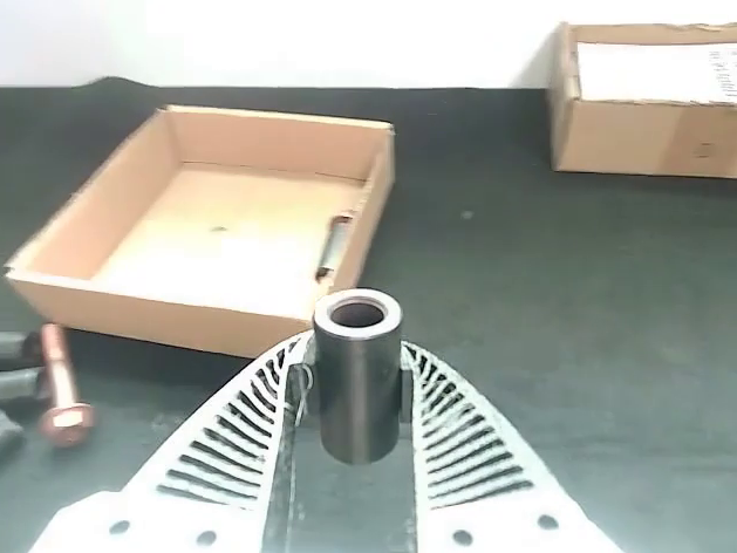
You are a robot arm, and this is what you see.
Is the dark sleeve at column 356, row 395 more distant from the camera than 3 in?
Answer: Yes.
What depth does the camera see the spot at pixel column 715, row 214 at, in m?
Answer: 0.306
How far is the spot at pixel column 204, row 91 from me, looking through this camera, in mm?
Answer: 463
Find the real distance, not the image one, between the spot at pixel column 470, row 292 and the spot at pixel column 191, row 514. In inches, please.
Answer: 9.0
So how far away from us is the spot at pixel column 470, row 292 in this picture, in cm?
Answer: 28.8
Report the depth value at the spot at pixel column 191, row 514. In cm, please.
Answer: 7.5
